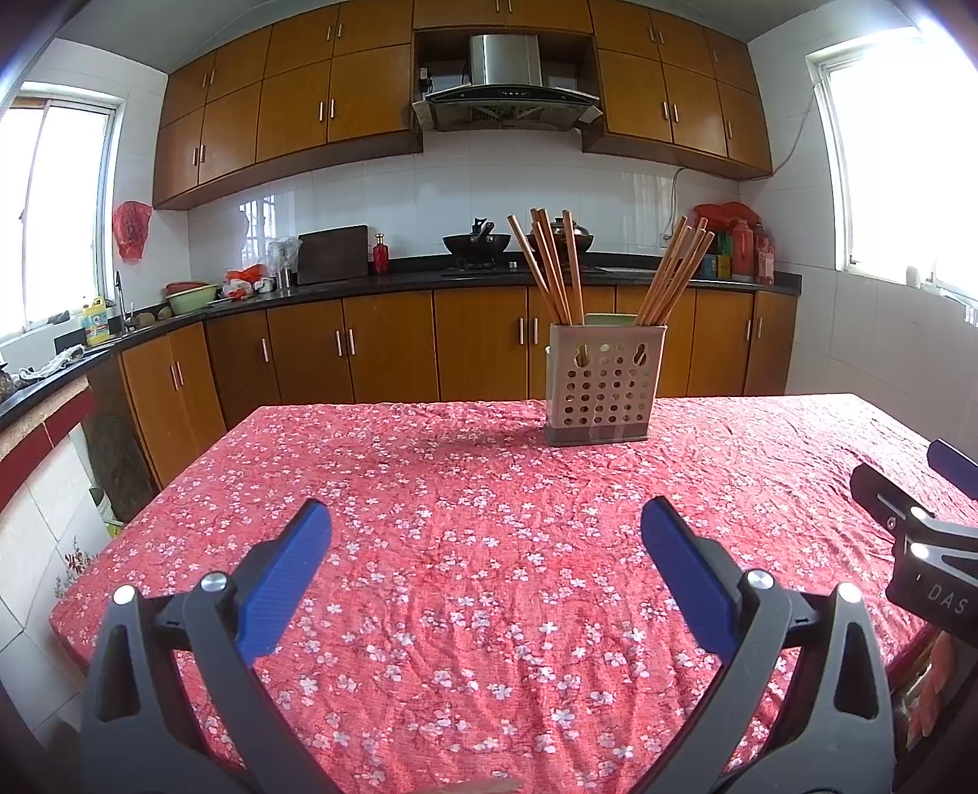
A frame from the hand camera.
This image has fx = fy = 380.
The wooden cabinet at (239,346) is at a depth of 145.2 cm.
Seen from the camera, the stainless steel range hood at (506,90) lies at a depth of 122.6 cm.
